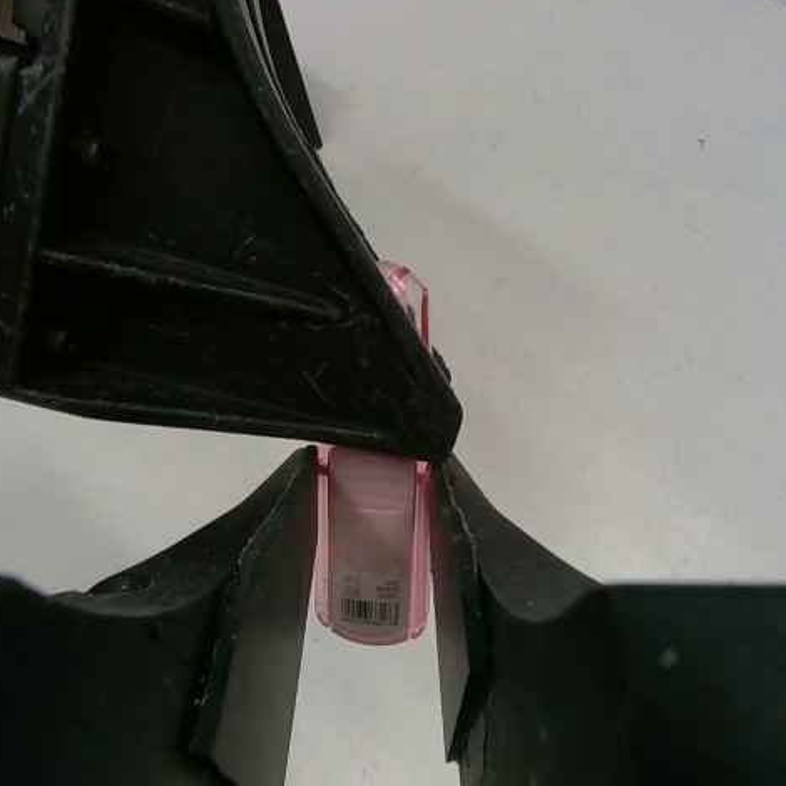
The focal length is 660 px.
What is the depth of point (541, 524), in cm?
32.6
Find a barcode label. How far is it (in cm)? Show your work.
Pixel: (360, 611)
Edge pixels: (342, 609), (399, 615)
Apparent size = sqrt((399 - 342)^2 + (615 - 609)^2) = 57 px
Actual size: about 1.3 cm
Depth = focal length * actual size / apparent size = 660 * 1.3 / 57 = 15.1 cm
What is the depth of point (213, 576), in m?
0.077
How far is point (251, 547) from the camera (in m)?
0.089
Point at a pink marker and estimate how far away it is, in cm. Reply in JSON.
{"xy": [372, 564], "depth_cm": 14.7}
